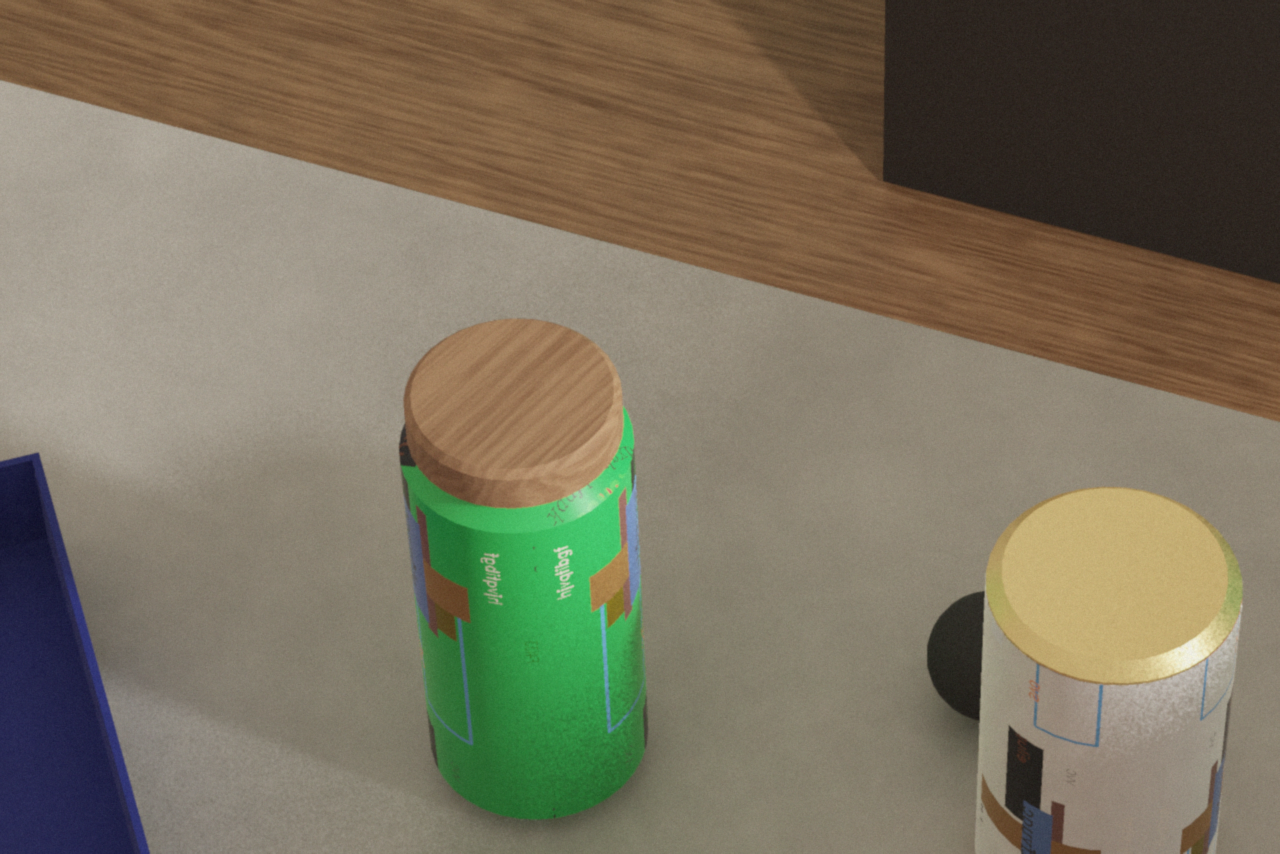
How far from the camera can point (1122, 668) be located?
112.4cm

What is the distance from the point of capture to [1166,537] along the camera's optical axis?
1.15m

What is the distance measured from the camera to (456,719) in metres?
1.22

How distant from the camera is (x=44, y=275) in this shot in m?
1.40

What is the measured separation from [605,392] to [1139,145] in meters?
1.38

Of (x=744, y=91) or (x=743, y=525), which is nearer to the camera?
(x=743, y=525)

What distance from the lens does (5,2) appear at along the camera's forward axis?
2728 millimetres

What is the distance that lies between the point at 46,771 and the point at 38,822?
18 mm

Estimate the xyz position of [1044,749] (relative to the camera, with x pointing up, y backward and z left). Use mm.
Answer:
(-84, -1153, -105)

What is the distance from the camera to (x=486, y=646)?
1.19 metres

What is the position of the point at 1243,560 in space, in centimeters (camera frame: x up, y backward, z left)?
(-3.9, -130.4, -17.7)

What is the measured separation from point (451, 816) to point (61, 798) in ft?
0.36

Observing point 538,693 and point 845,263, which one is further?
point 845,263

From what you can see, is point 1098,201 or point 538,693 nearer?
point 538,693

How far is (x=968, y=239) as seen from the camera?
256.6cm

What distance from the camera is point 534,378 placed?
1.16m
